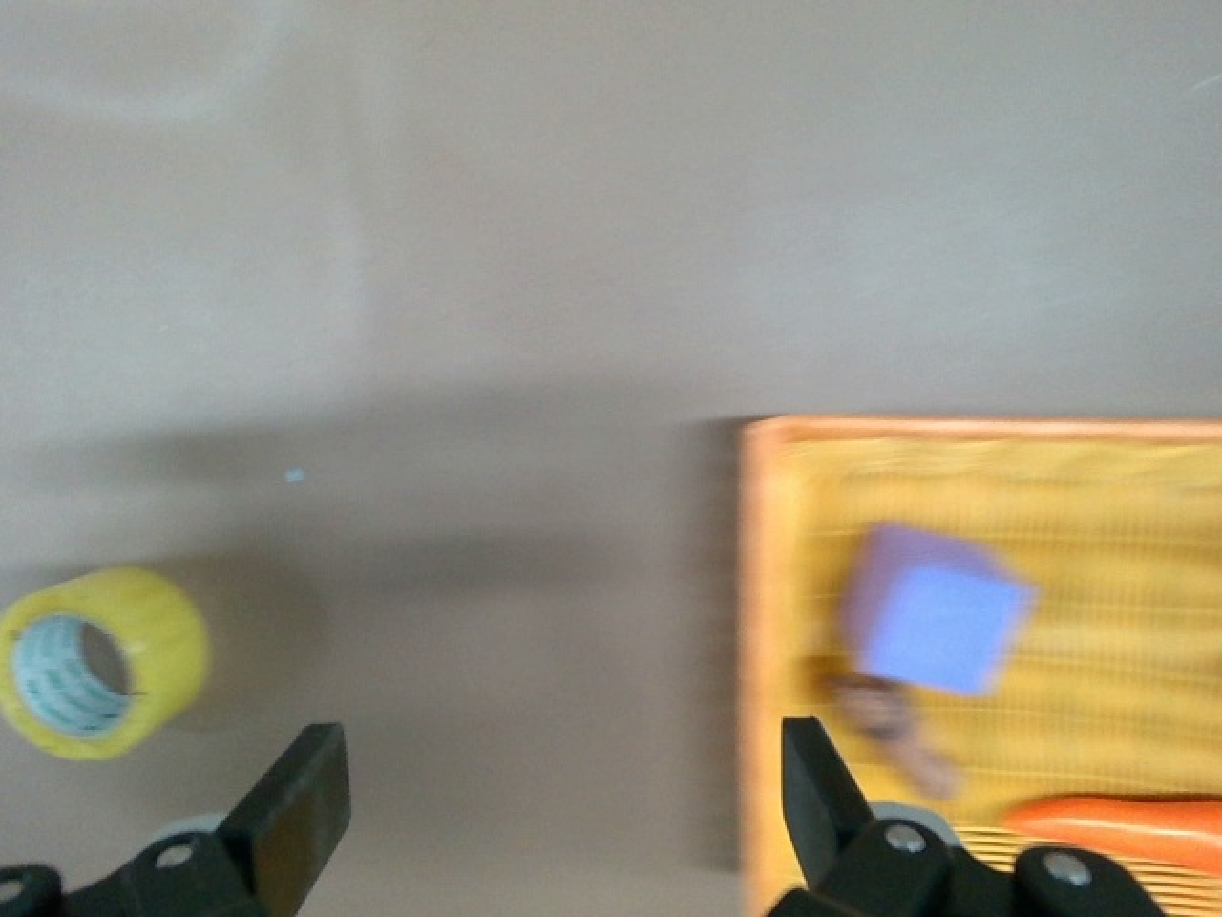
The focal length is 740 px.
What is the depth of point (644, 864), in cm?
46.4
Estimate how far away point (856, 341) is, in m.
0.405
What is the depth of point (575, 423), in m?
0.430
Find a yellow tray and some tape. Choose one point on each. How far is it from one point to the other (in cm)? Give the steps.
Yellow tray: pixel (1100, 511), depth ≈ 39.7 cm
Tape: pixel (58, 702), depth ≈ 45.9 cm
Difference in the image plane ≈ 62.5 cm
Depth difference = 45.9 - 39.7 = 6.2 cm
Straight-line distance = √(difference in the image plane² + depth difference²) = √(62.5² + 6.2²) = 62.8 cm
